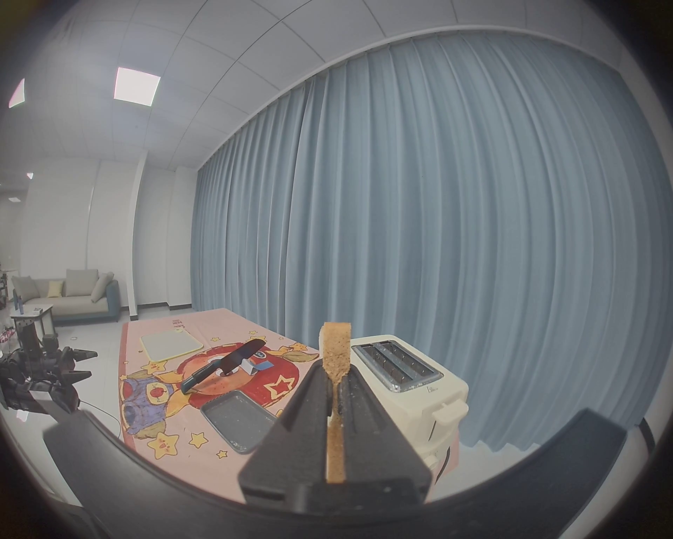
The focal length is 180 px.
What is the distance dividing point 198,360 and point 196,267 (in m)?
3.23

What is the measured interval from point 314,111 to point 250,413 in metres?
1.88

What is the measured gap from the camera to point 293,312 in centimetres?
133.4

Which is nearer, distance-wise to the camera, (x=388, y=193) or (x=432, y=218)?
(x=432, y=218)

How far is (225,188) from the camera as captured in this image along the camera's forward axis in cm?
210.2

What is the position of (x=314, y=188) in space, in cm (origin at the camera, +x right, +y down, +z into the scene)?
(-15.3, -55.9, 120.6)

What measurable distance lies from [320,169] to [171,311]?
150.31 inches

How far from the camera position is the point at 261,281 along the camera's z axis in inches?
62.70

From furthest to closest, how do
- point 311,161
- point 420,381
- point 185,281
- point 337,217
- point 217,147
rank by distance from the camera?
point 185,281 → point 217,147 → point 311,161 → point 337,217 → point 420,381

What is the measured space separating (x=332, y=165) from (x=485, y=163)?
94.5 cm

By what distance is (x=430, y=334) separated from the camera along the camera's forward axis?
0.82 meters

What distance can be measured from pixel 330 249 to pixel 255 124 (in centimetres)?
196.4

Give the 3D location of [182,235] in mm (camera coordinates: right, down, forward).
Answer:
(-3075, -675, 2925)

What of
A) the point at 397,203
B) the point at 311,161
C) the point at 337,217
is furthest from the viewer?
the point at 311,161

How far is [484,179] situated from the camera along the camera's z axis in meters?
0.66

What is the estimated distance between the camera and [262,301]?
160.8cm

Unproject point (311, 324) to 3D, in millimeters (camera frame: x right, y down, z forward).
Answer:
(-181, 394, 1255)

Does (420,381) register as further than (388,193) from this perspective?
No

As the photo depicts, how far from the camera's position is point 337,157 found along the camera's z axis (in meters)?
1.11

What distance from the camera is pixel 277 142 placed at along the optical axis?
145.9 cm

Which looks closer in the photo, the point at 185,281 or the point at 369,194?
the point at 369,194

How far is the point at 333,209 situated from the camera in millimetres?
1217

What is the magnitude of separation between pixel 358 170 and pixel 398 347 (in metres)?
1.07
